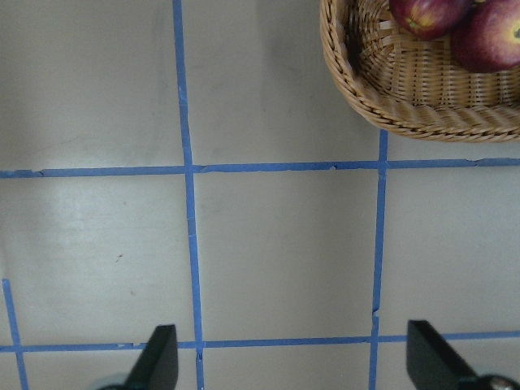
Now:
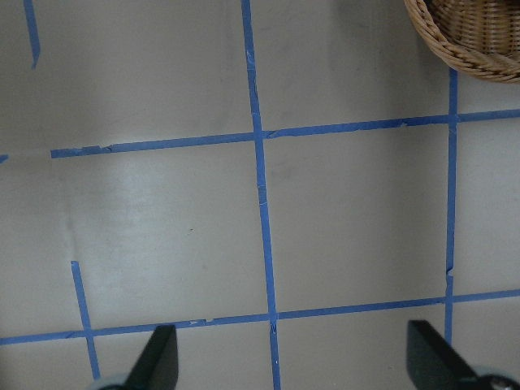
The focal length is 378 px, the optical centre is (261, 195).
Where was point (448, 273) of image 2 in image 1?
[374, 313]
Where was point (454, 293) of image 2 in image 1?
[379, 333]
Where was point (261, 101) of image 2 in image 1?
[192, 137]
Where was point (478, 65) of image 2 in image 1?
[395, 121]
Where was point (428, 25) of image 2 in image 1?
[346, 80]
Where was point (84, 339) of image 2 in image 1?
[13, 354]
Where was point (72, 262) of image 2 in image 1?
[3, 280]
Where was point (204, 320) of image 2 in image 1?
[131, 344]
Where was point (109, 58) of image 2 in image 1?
[43, 86]
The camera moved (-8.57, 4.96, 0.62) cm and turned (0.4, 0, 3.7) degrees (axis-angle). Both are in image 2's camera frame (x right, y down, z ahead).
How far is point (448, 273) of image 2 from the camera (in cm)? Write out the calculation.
Match in image 1: (374, 313)
Lens distortion: small
Corrected for the turn = (374, 313) rotated by (-0.4, 0, -3.7) degrees = (382, 308)
Shift in x = 382 - 448 = -66 px
Pixels from centre = 382 - 261 = 121 px
Depth = (focal length · move right - pixels from centre · move ahead) / shift = (378 · (-8.57) - 121 · 0.62) / (-66) = (-3239.46 - 75.02) / (-66) = -3314.48 / (-66) = 50.2 cm
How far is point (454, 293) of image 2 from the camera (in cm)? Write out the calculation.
Match in image 1: (379, 333)
Lens distortion: small
Corrected for the turn = (379, 333) rotated by (-0.4, 0, -3.7) degrees = (388, 328)
Shift in x = 388 - 454 = -66 px
Pixels from centre = 388 - 261 = 127 px
Depth = (focal length · move right - pixels from centre · move ahead) / shift = (378 · (-8.57) - 127 · 0.62) / (-66) = (-3239.46 - 78.74) / (-66) = -3318.2 / (-66) = 50.3 cm
